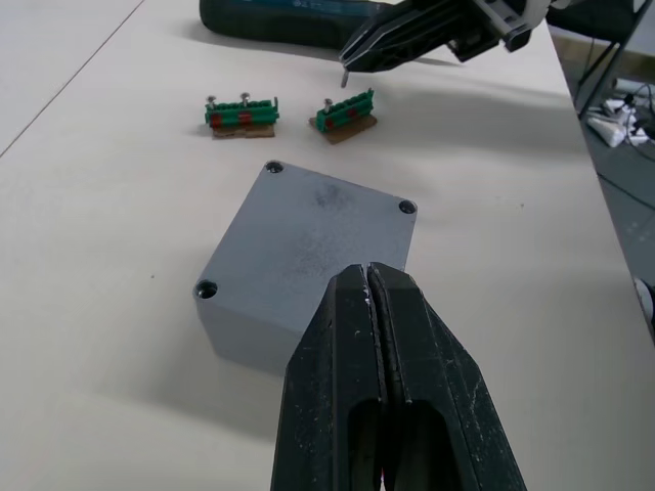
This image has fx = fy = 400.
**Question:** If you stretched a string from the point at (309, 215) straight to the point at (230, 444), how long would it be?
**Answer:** Best guess: 3.9 inches.

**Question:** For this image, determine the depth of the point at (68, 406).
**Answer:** 6.5 inches or so.

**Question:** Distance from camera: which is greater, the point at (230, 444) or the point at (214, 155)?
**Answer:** The point at (214, 155), by depth.

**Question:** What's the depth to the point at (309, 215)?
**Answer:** Roughly 6.6 inches from the viewpoint.

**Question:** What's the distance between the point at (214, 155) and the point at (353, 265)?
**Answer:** Approximately 7.7 inches.

